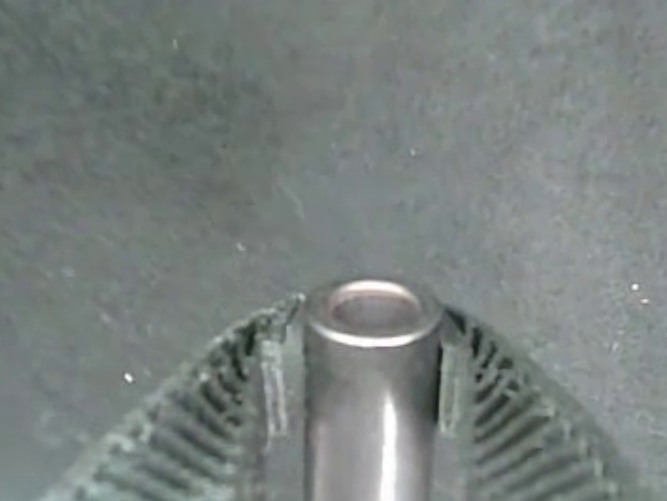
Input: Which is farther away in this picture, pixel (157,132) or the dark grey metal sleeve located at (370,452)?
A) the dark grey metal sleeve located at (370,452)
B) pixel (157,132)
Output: B
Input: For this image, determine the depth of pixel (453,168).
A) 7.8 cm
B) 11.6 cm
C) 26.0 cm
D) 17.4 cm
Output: D
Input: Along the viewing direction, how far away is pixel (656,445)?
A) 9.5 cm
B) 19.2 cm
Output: B
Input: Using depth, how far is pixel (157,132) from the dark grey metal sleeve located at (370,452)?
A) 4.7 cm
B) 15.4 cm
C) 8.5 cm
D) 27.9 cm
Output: C
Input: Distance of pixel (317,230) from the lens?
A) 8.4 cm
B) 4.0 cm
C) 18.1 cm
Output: C
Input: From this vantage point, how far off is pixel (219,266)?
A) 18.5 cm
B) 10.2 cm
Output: A
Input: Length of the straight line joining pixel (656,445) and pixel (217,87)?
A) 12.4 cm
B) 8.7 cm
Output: A
